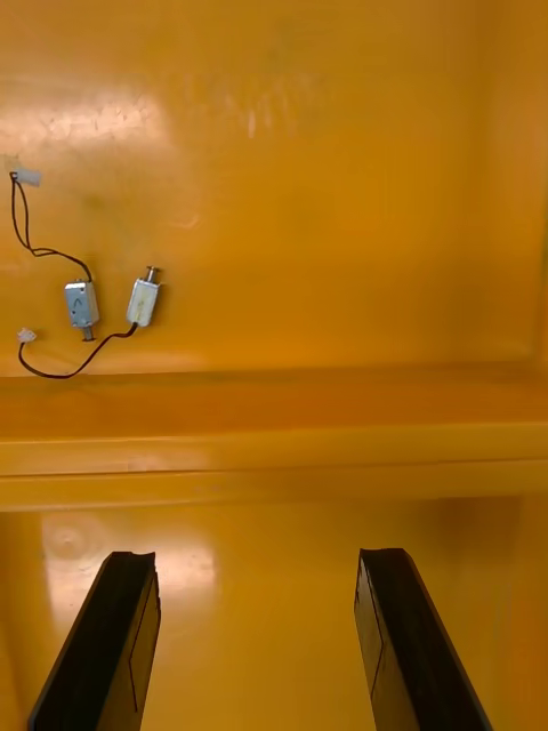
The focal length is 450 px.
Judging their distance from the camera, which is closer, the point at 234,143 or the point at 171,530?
the point at 234,143

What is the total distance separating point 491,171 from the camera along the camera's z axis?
0.673ft

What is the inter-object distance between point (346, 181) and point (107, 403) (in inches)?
5.78

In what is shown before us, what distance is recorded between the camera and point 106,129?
19.7 centimetres

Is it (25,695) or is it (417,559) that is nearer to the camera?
(417,559)

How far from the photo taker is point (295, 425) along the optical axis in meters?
0.17

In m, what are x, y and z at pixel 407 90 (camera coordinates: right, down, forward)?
(0.064, -0.116, 0.196)

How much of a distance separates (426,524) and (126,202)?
0.757ft

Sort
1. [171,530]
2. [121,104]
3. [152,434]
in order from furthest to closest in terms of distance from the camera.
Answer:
[171,530] → [121,104] → [152,434]

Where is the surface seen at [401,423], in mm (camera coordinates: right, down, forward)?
(52, 26, 169)

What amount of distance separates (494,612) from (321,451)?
0.19m

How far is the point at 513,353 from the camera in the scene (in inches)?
8.93

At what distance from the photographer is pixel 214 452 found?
16.8 centimetres

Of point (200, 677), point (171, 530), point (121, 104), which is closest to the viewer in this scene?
point (121, 104)

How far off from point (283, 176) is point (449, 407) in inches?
4.89

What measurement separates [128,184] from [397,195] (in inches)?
4.88

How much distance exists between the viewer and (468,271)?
0.22 meters

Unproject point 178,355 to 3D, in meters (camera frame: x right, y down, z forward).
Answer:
(-0.042, 0.001, 0.223)

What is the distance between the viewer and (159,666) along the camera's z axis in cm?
27.1

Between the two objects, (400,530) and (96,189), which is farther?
(400,530)

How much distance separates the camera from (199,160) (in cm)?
20.2

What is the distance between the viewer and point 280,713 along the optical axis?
0.925 feet

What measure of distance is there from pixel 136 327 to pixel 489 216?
176 mm
